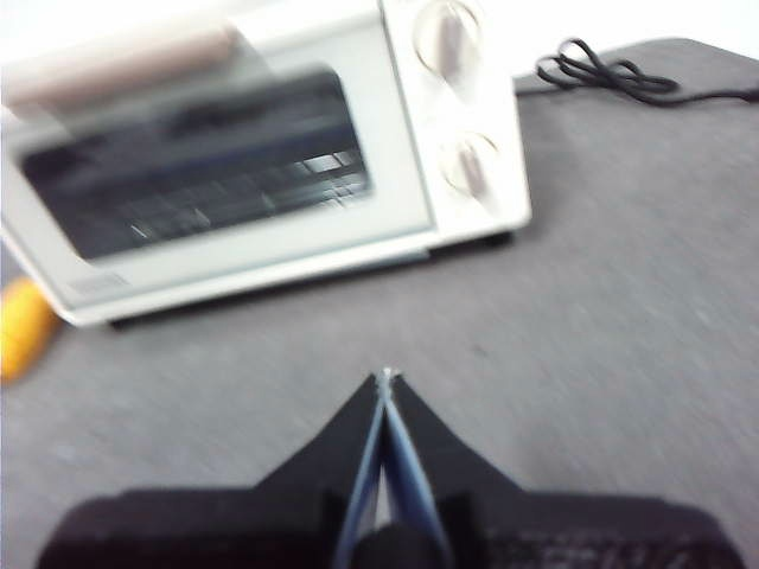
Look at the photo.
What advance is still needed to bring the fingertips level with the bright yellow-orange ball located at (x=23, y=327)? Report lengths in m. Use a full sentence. Counting only the direction the gripper points, the bright yellow-orange ball located at (x=23, y=327) is ahead of the jaw tips by 0.270 m.
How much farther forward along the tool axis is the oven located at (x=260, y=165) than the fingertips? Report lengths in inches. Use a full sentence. The forward offset of the oven located at (x=260, y=165) from the gripper's fingertips along the gripper's pointing direction is 9.4 in.
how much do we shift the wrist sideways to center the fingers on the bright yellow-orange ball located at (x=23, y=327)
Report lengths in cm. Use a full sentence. Seen from the wrist camera, the bright yellow-orange ball located at (x=23, y=327) is offset from the fingertips by 29.0 cm left.
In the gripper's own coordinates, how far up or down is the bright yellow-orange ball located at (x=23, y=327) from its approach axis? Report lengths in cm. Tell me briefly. You'd move 11.5 cm down.
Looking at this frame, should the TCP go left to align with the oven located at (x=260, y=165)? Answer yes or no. Yes.
